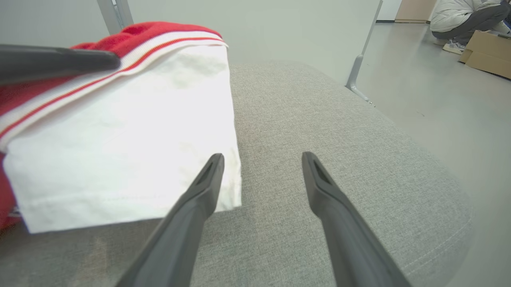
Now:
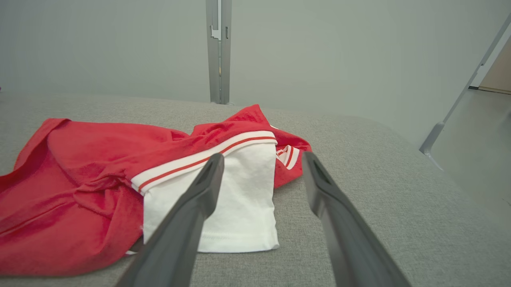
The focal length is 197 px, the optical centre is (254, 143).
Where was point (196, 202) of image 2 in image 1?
on the gripper
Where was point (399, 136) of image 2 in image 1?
[313, 68]
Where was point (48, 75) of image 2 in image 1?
out of view
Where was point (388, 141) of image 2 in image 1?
[303, 74]
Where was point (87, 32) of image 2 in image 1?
out of view
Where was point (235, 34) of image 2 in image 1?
out of view
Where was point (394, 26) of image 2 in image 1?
out of view
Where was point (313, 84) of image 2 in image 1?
[235, 36]
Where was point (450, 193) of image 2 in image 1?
[354, 106]
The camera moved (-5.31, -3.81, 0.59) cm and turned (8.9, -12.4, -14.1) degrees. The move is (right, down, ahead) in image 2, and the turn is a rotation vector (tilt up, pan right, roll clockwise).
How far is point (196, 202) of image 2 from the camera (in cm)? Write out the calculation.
Match in image 1: it moves with the camera, so can't triangulate
Estimated depth ≈ 7.6 cm
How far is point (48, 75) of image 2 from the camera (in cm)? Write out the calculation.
Match in image 1: out of view, so can't triangulate
Estimated depth ≈ 67.5 cm
